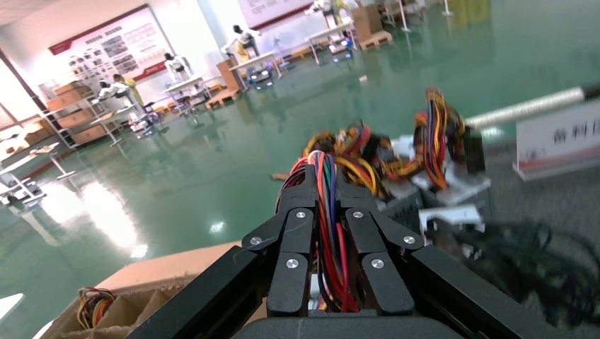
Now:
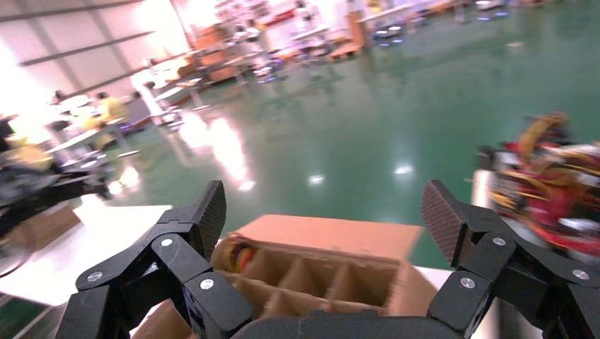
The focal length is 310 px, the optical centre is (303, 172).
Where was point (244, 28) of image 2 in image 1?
[108, 84]
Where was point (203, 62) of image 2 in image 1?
[62, 124]
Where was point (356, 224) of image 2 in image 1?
[209, 249]
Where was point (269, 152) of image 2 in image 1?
[155, 208]
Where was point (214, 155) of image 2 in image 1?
[91, 223]
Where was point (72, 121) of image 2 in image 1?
out of view
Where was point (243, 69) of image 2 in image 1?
[115, 126]
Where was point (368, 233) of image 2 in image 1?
[218, 253]
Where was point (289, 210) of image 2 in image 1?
hidden
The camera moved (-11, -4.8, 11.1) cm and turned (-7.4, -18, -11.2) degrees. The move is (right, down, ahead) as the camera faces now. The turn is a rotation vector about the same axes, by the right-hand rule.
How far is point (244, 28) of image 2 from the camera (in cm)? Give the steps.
In image 1: (108, 84)
Lens distortion: small
Corrected for the turn = (108, 84) rotated by (7.4, 18, 11.2) degrees = (240, 28)
Shift in x = 240 - 244 = -4 px, too small to triangulate
Depth: about 810.4 cm
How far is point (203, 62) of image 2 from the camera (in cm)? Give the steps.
In image 1: (62, 124)
Lens distortion: small
Corrected for the turn = (62, 124) rotated by (7.4, 18, 11.2) degrees = (200, 61)
Shift in x = 200 - 203 = -3 px, too small to triangulate
Depth: about 858.5 cm
